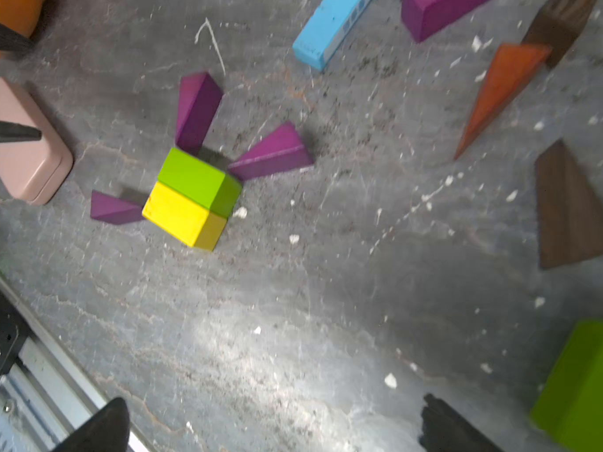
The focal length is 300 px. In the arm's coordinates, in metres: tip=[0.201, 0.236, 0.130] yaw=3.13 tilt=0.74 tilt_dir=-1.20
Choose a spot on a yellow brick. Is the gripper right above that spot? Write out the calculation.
Yellow brick: at (171, 211)
Where the gripper would land: (338, 357)
Gap right in the picture ≈ -0.122 m
Gap up in the picture ≈ 0.100 m
Picture right, in the arm's axes = (cos(yaw), sin(yaw)) = (cos(3.13), sin(3.13)) = (-1.000, 0.012)
Picture up, in the arm's axes = (-sin(yaw), cos(yaw)) = (-0.012, -1.000)
Move = gap right * picture right + gap up * picture up = -0.122 * (-1.000, 0.012) + 0.100 * (-0.012, -1.000) = (0.121, -0.101) m
Target = tip + move = (0.201, 0.236) + (0.121, -0.101) = (0.322, 0.135) m
Distance to move = sqrt(0.121^2 + (-0.101)^2) = 0.158 m
Lined up (within 0.02 m)? 0.158 >= 0.02, so no
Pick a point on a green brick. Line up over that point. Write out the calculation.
Green brick: at (204, 184)
Where the gripper would land: (338, 357)
Gap right in the picture ≈ -0.093 m
Gap up in the picture ≈ 0.118 m
Picture right, in the arm's axes = (cos(yaw), sin(yaw)) = (cos(3.13), sin(3.13)) = (-1.000, 0.012)
Picture up, in the arm's axes = (-sin(yaw), cos(yaw)) = (-0.012, -1.000)
Move = gap right * picture right + gap up * picture up = -0.093 * (-1.000, 0.012) + 0.118 * (-0.012, -1.000) = (0.092, -0.119) m
Target = tip + move = (0.201, 0.236) + (0.092, -0.119) = (0.293, 0.117) m
Distance to move = sqrt(0.092^2 + (-0.119)^2) = 0.150 m
Already lined up (within 0.02 m)? 0.150 >= 0.02, so no
